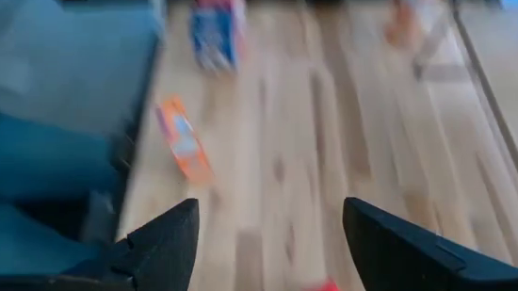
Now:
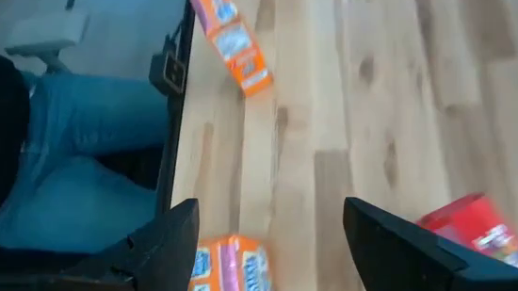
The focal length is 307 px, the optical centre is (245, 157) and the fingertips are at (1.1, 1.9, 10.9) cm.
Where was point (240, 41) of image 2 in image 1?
[191, 147]
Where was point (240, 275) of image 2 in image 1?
out of view
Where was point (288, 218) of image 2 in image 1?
[213, 284]
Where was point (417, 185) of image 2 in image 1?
[306, 262]
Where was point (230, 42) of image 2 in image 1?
[184, 149]
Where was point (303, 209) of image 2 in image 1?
[225, 277]
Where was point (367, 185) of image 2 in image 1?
[273, 259]
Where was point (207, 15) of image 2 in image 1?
[169, 127]
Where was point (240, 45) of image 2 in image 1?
[191, 149]
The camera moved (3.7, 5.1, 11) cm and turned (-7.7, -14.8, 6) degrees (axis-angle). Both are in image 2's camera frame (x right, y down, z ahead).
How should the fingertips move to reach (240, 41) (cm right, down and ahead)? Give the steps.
Same point in image 1: (191, 147)
Lens distortion: small
Without the rotation = (191, 147) rotated by (7.7, 14.8, -6) degrees = (268, 107)
Parallax in y = 107 − 41 = 66 px
Pixels from centre = 107 − 157 = -50 px
Depth = (focal length × move down − pixels from centre × move ahead) / parallax = (307 × 5.1 − (-50) × 11) / 66 = (1565.7 − (-550)) / 66 = 2115.7 / 66 = 32.1 cm
Right of the camera = (x − centre x) × depth / focal length = (240 − 245) × 32.1 / 307 = -0.5 cm
Down from the camera = (y − centre y) × depth / focal length = (41 − 157) × 32.1 / 307 = -12.1 cm
From the fingertips = (right, down, depth) − fingertips = (-0.5, -12.1, 32.1) − (1.1, 1.9, 10.9) = (-1.6, -14.0, 21.2) cm
Between the fingers? no
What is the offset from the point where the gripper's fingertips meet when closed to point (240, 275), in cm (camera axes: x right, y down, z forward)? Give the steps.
Same point in image 1: out of view, so can't triangulate
Estimated depth ≈ 23.4 cm
Right of the camera = (x − centre x) × depth / focal length = (240 − 245) × 23.4 / 307 = -0.4 cm
Down from the camera = (y − centre y) × depth / focal length = (275 − 157) × 23.4 / 307 = 9.0 cm
From the fingertips = (right, down, depth) − fingertips = (-0.4, 9.0, 23.4) − (1.1, 1.9, 10.9) = (-1.5, 7.1, 12.5) cm
Between the fingers? no
